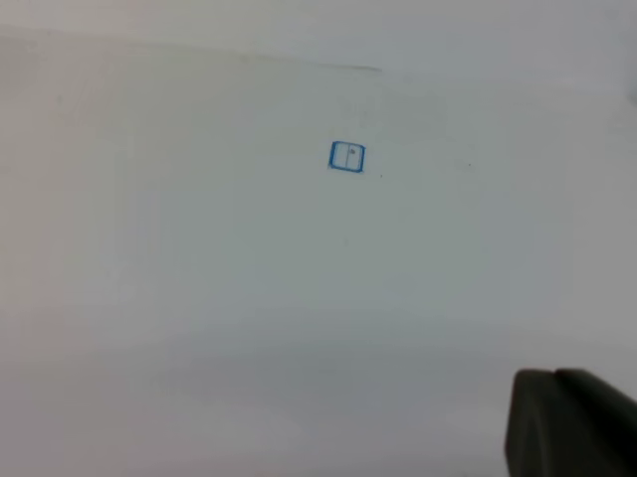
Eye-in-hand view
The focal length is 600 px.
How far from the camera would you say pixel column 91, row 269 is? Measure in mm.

330

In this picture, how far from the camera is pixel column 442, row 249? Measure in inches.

15.8

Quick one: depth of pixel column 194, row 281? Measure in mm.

337

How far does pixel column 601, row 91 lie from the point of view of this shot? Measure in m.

0.629

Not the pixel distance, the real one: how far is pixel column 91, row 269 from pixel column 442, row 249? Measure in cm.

21.8

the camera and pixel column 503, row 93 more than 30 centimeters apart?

Yep.

